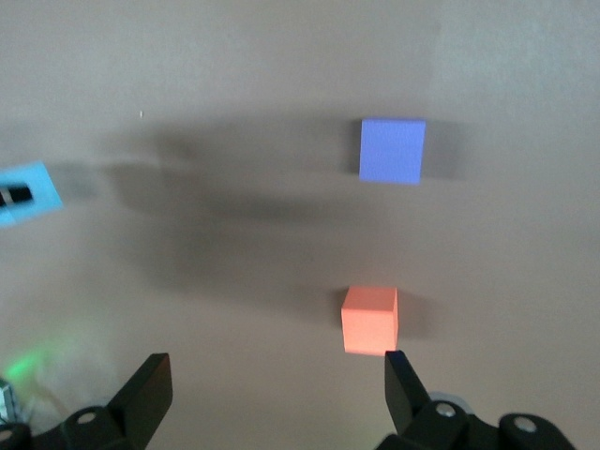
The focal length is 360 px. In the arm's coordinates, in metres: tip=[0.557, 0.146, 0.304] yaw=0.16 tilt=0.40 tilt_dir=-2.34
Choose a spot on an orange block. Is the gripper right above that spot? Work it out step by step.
Orange block: at (369, 320)
Going straight down, the gripper lands at: (371, 192)
Offset right in the image ≈ 0.013 m
Offset up in the image ≈ -0.140 m
Image right, in the arm's axes = (cos(yaw), sin(yaw)) = (cos(0.16), sin(0.16)) = (0.987, 0.159)
Image up, in the arm's axes = (-sin(yaw), cos(yaw)) = (-0.159, 0.987)
Move = offset right × image right + offset up × image up = 0.013 × (0.987, 0.159) + (-0.140) × (-0.159, 0.987) = (0.035, -0.136) m
Target = tip + move = (0.557, 0.146) + (0.035, -0.136) = (0.592, 0.010) m
Distance to move = √(0.035² + (-0.136)²) = 0.140 m
Lined up (within 0.02 m)? 0.140 ≥ 0.02, so no
